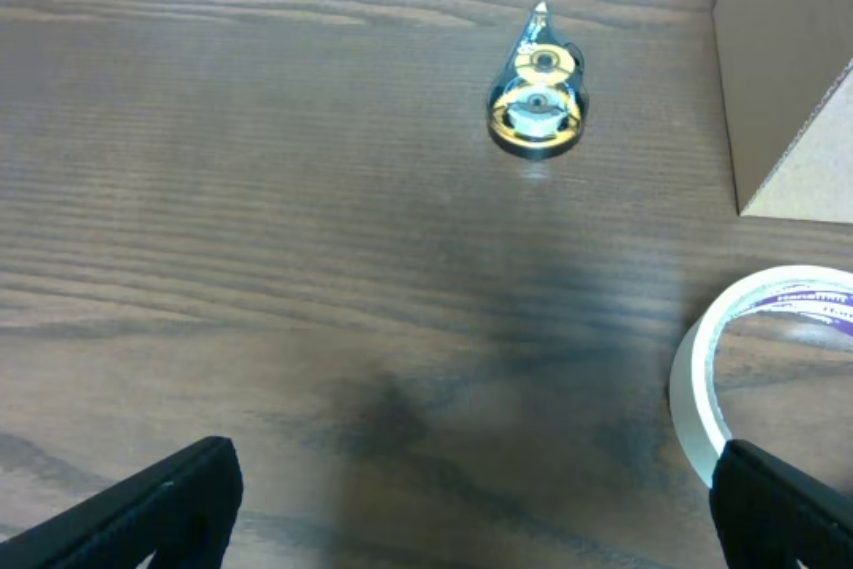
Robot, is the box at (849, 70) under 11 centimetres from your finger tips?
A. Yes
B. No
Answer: B
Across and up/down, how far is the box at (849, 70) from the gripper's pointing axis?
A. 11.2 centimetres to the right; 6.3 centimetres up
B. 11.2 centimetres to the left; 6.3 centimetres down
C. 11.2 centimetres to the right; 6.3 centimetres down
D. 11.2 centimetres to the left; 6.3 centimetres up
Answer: A
